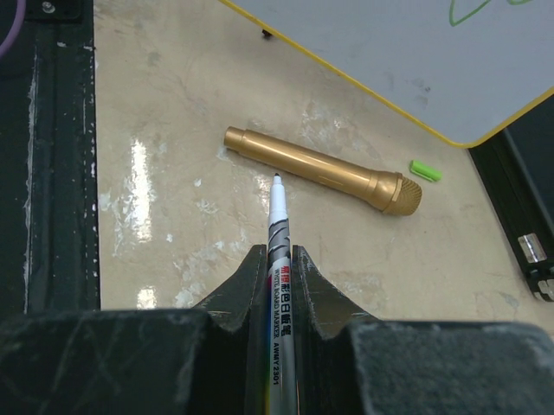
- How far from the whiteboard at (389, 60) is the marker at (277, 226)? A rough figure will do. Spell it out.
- twenty-seven centimetres
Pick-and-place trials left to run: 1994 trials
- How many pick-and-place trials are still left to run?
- 1994 trials
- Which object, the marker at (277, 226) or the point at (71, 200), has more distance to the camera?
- the point at (71, 200)
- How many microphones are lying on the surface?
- One
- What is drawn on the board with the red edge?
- The board's edge is yellow, not red; green lines are drawn on it.
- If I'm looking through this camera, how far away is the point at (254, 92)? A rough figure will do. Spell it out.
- forty-four centimetres
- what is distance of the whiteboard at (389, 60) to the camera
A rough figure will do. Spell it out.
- thirty-four centimetres
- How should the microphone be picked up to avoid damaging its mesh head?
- Grip it by the handle.
